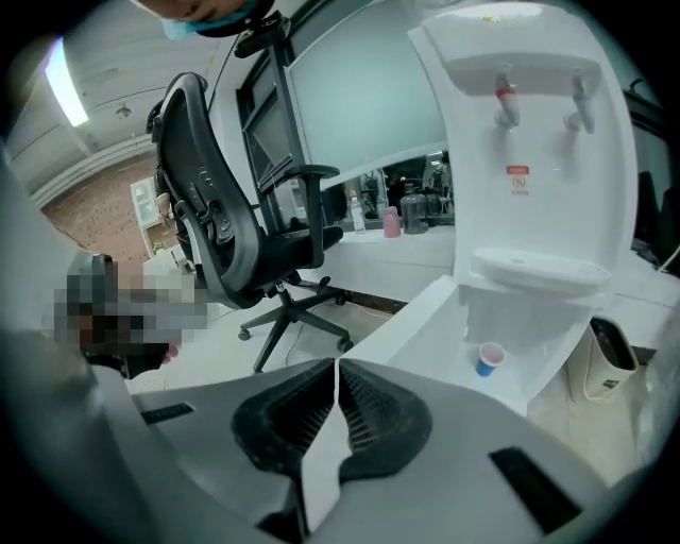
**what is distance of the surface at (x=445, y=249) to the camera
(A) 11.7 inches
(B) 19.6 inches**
B

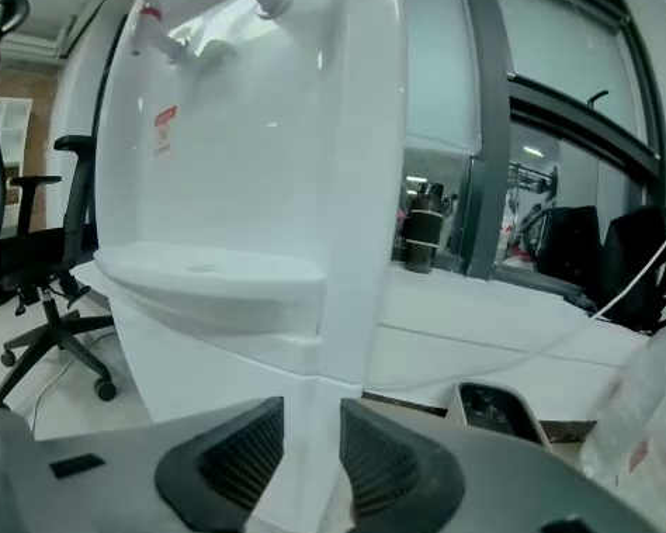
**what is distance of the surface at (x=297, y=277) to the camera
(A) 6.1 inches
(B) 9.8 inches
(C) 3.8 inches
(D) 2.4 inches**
C

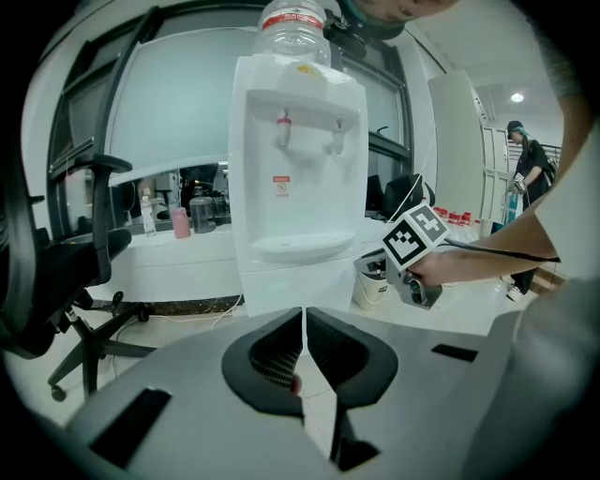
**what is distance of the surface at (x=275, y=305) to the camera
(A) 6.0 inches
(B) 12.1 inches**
B

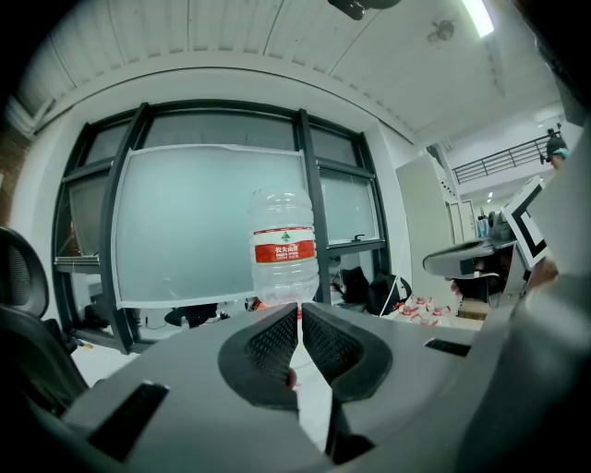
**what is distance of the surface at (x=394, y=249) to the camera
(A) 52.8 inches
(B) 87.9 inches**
A

